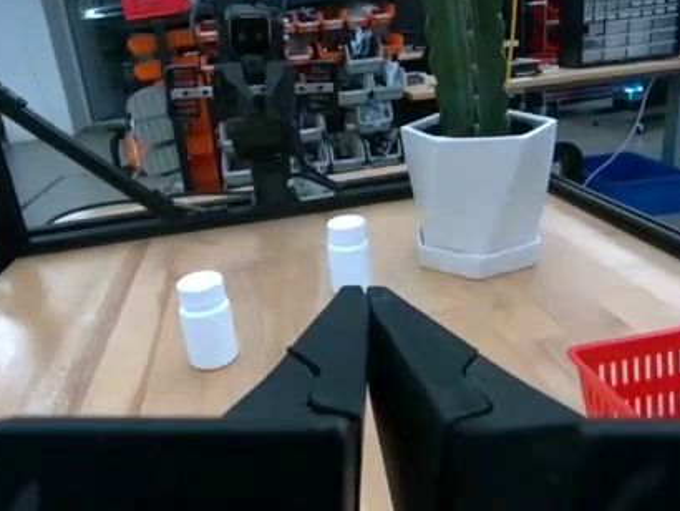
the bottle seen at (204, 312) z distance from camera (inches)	16
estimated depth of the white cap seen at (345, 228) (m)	0.50
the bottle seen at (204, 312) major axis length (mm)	78
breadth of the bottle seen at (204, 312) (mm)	38
